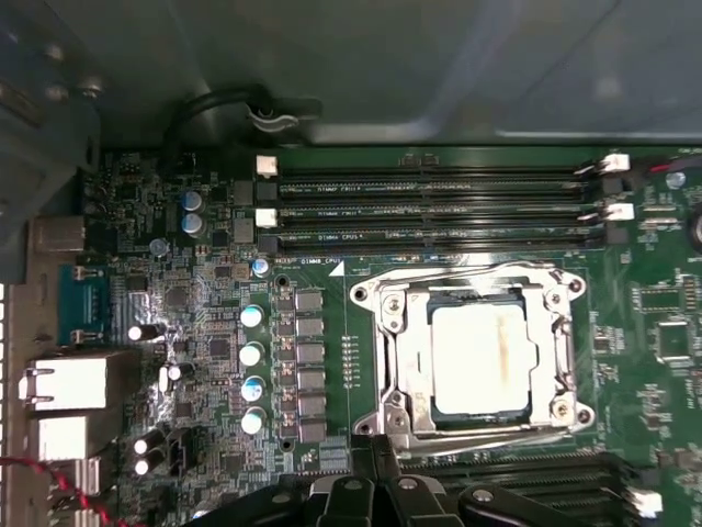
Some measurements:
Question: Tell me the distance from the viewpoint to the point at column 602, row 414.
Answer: 7.3 in

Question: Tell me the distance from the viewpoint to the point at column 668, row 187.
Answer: 7.7 in

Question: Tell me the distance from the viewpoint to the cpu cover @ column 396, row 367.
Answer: 6.9 in

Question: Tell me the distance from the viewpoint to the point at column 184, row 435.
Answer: 6.4 in

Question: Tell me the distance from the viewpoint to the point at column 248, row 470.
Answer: 6.8 in

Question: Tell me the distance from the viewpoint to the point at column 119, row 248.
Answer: 6.9 in

